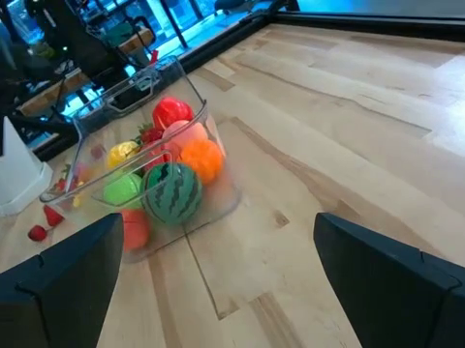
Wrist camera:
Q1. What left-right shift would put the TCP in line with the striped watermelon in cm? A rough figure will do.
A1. 3 cm left

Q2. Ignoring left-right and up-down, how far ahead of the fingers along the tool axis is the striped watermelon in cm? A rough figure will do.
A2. ~16 cm

